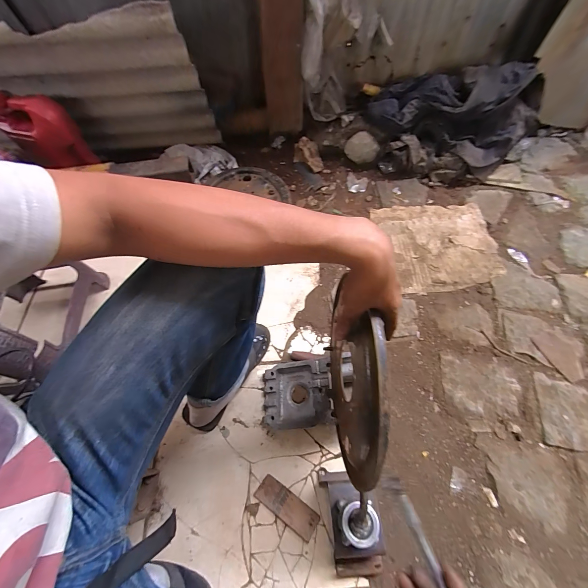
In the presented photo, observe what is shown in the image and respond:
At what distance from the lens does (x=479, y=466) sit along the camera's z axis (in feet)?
1.828

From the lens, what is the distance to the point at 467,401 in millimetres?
606

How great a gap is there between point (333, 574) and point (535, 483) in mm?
411

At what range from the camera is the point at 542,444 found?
22.19 inches

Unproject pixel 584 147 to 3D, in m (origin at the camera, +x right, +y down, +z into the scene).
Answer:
(0.984, -0.497, 0.946)

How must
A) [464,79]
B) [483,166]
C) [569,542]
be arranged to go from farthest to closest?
[483,166]
[464,79]
[569,542]

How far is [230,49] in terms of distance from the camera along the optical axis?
0.863 m

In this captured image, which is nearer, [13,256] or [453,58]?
[13,256]

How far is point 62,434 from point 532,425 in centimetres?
80.7

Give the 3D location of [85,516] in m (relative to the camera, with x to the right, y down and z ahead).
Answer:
(-0.223, 0.239, 0.299)

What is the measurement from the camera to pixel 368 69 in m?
0.895

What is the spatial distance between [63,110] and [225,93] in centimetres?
49.1

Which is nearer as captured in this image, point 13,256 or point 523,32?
point 13,256

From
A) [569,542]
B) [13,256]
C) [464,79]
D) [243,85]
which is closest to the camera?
[13,256]

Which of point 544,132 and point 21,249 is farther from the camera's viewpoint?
point 544,132

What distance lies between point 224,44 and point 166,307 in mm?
969

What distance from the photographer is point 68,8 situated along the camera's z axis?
29.97 inches

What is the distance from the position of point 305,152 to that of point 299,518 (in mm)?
991

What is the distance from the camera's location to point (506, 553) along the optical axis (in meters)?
0.489

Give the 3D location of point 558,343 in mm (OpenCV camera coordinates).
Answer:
(621, 116, 655)

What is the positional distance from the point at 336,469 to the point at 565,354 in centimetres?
58.8

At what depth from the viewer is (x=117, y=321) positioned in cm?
27.6

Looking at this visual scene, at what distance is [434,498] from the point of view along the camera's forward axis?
1.763 ft
